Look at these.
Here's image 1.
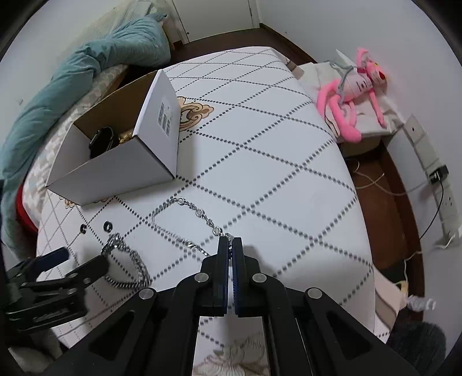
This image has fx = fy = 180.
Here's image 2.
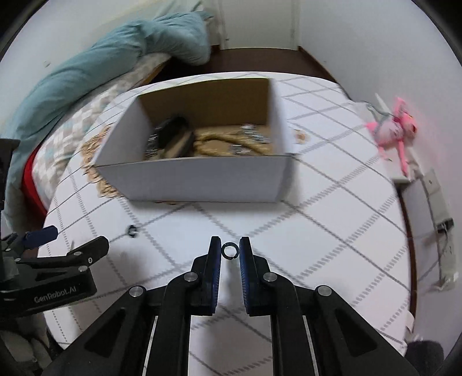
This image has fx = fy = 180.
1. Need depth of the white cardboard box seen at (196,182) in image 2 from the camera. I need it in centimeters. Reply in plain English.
It's roughly 14.7 centimetres from the lens.
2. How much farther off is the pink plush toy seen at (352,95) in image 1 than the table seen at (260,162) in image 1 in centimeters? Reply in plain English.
That's about 28.6 centimetres.
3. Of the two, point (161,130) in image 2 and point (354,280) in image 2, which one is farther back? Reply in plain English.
Point (161,130) in image 2 is the more distant one.
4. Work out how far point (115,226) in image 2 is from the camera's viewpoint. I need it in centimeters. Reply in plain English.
17.7 centimetres from the camera.
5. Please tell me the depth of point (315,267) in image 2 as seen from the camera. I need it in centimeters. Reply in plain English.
Approximately 13.9 centimetres.
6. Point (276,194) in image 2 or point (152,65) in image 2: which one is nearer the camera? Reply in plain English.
Point (276,194) in image 2 is in front.
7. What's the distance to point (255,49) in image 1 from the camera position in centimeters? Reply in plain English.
I'd say 27.2 centimetres.
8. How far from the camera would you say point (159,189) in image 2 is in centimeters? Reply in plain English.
16.0 centimetres, roughly.
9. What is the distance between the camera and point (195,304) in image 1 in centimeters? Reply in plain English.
Roughly 6.4 centimetres from the viewpoint.
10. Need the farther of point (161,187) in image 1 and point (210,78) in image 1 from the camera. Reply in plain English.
point (210,78) in image 1
